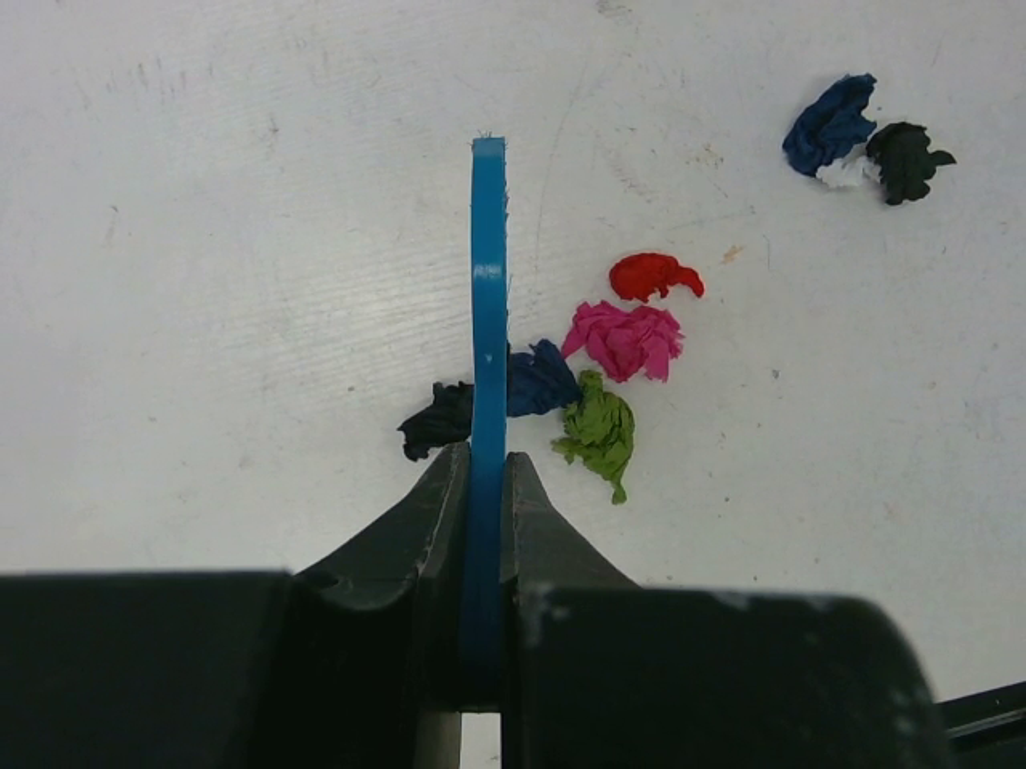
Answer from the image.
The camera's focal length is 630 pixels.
Prompt: To grasp the dark blue scrap at <831, 124>, what opening width is needed?
Response: 3.1 cm

Prompt: From this vantage point, how far off is the red scrap at <638, 273>?
Response: 33.9 cm

Prompt: Tell me the distance from the camera to the dark blue scrap at <831, 124>.
Response: 32.9 cm

Prompt: I'd like to know the distance between the red scrap at <638, 273> and the dark blue scrap at <831, 124>.
Response: 12.7 cm

